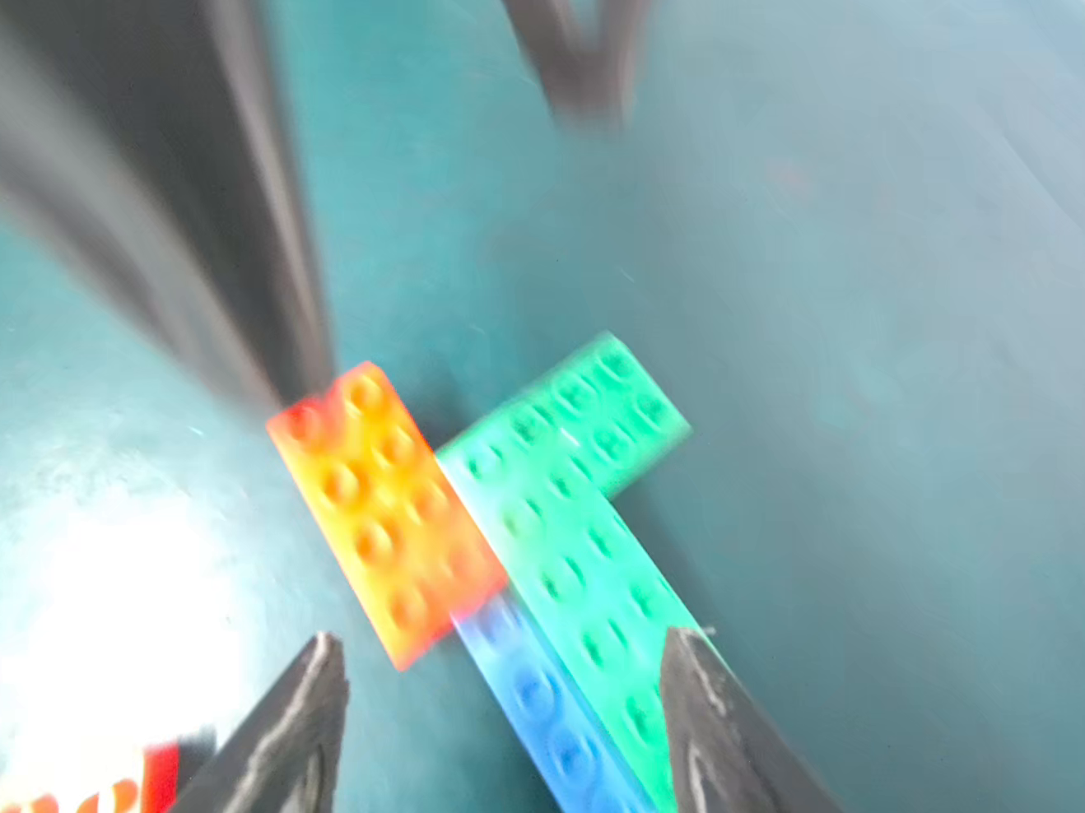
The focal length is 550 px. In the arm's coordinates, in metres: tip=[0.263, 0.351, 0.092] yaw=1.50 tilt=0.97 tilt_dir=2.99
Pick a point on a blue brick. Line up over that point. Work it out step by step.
Blue brick: pixel (604, 804)
Going straight down, the gripper lands at: (450, 675)
Error right in the image ≈ 0.034 m
Error up in the image ≈ -0.024 m
Image right, in the arm's axes = (cos(yaw), sin(yaw)) = (cos(1.50), sin(1.50)) = (0.071, 0.997)
Image up, in the arm's axes = (-sin(yaw), cos(yaw)) = (-0.997, 0.071)
Move = error right × image right + error up × image up = 0.034 × (0.071, 0.997) + (-0.024) × (-0.997, 0.071) = (0.026, 0.032) m
Target = tip + move = (0.263, 0.351) + (0.026, 0.032) = (0.289, 0.383) m
Distance to move = √(0.026² + 0.032²) = 0.041 m
Lined up before moving (within 0.02 m)? 0.041 ≥ 0.02, so no
